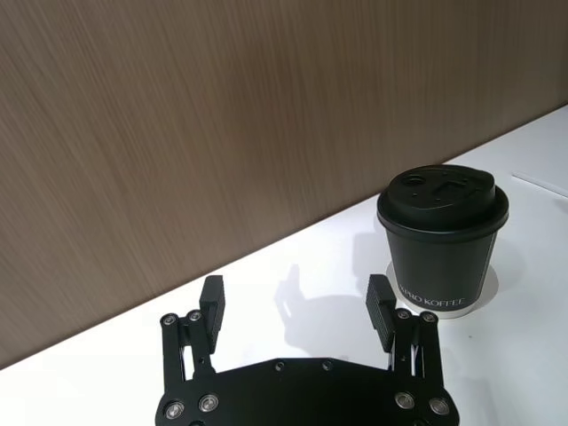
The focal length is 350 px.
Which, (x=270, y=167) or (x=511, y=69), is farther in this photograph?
(x=511, y=69)

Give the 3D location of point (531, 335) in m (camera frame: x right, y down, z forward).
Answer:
(0.182, 0.089, 0.254)

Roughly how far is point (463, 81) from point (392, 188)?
1.071 feet

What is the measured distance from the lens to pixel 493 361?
0.244m

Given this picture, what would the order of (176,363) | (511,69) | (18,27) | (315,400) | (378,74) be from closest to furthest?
(315,400)
(176,363)
(18,27)
(378,74)
(511,69)

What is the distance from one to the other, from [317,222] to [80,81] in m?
0.296

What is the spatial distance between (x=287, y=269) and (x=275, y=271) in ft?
0.043

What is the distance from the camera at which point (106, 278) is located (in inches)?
13.96

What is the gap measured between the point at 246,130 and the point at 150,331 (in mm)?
225

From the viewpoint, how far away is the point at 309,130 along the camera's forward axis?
1.289 ft

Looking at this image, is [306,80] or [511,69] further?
[511,69]

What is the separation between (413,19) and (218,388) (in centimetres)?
43.4

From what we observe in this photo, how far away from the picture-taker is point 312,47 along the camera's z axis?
0.357m

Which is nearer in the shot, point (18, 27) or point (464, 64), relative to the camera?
point (18, 27)

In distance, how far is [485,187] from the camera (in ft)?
0.750

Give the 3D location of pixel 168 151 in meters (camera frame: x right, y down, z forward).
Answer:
(-0.109, -0.060, 0.331)

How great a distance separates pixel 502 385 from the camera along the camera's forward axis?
9.00 inches

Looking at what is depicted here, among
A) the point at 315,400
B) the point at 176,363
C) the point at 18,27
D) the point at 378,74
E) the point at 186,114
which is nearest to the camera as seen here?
the point at 315,400

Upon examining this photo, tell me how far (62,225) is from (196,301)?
0.487 feet

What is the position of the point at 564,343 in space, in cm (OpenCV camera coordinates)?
(19.9, 9.0, 24.4)

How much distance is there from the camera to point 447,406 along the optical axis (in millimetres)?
106

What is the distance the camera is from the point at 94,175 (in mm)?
310

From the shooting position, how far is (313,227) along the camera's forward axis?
17.51 inches
